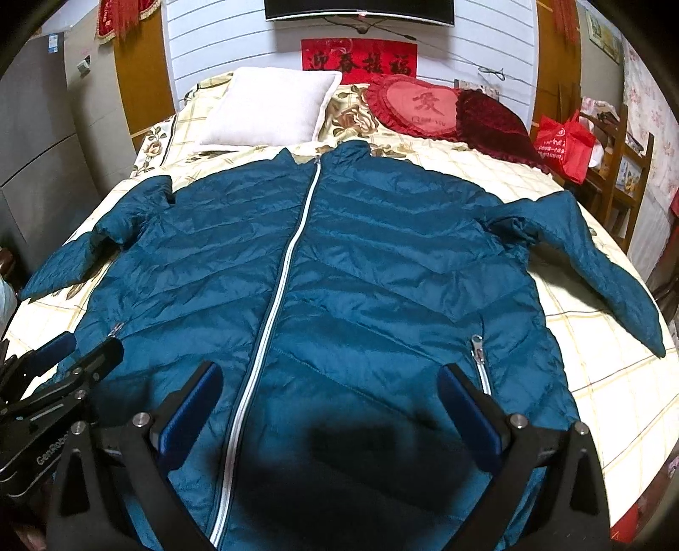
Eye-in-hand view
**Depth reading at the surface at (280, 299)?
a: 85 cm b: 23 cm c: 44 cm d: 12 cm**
b

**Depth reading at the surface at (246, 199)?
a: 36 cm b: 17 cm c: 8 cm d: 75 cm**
a

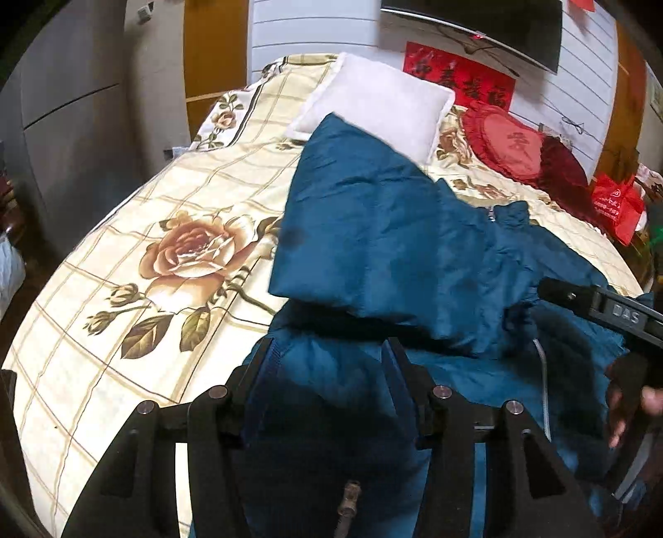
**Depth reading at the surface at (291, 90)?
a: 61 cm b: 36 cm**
a

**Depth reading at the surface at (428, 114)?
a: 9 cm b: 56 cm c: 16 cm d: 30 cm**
b

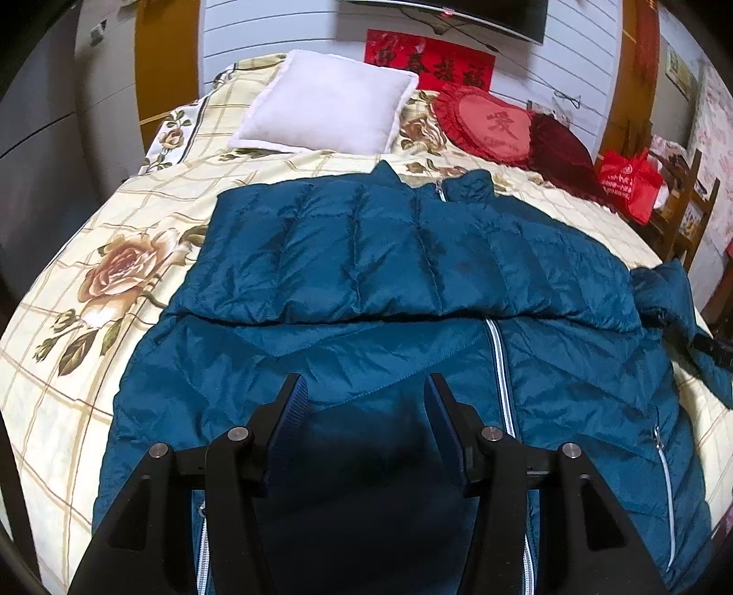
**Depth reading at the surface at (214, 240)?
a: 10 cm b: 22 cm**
b

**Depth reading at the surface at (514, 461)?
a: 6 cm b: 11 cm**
a

